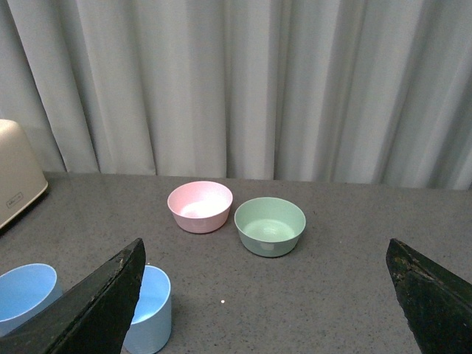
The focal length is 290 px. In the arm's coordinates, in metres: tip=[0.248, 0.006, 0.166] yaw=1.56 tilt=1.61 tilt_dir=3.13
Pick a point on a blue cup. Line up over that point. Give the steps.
Blue cup: pixel (30, 287)
Where the gripper would land: below the picture
Offset right in the picture ≈ -0.268 m
Offset up in the picture ≈ 0.175 m
Picture right, in the arm's axes = (cos(yaw), sin(yaw)) = (cos(1.56), sin(1.56)) = (0.011, 1.000)
Picture up, in the arm's axes = (-sin(yaw), cos(yaw)) = (-1.000, 0.011)
Move = offset right × picture right + offset up × picture up = -0.268 × (0.011, 1.000) + 0.175 × (-1.000, 0.011) = (-0.178, -0.266) m
Target = tip + move = (0.248, 0.006) + (-0.178, -0.266) = (0.070, -0.260) m
Length of the move = √((-0.178)² + (-0.266)²) = 0.320 m
Lined up to begin with (within 0.02 m)? 0.320 ≥ 0.02, so no
